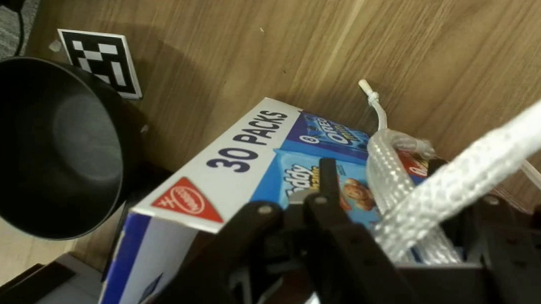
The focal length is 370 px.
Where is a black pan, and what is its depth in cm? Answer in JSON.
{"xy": [67, 135], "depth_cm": 39.3}
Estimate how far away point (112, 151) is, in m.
0.392
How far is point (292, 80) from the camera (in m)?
0.363
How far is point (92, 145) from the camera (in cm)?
39.3
